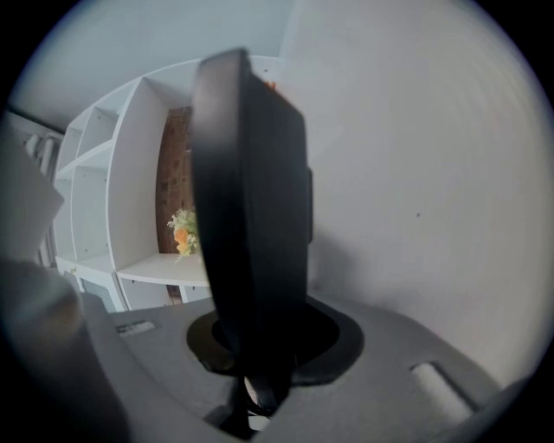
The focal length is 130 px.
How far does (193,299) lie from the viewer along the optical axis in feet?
0.99

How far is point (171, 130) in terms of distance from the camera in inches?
19.86

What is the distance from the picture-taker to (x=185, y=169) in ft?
1.77

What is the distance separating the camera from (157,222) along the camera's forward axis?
517 millimetres

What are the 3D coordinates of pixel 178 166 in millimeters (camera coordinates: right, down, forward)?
(-497, -271, 530)

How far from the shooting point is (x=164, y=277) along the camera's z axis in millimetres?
269

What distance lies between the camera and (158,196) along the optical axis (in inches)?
20.26

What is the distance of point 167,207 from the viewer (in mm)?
527

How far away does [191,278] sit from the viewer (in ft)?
0.94

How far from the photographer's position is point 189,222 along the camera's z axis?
12.37 inches

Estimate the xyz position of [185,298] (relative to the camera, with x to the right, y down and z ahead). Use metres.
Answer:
(-0.243, 0.205, 0.270)

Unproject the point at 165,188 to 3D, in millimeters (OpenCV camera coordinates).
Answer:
(-561, -163, 521)
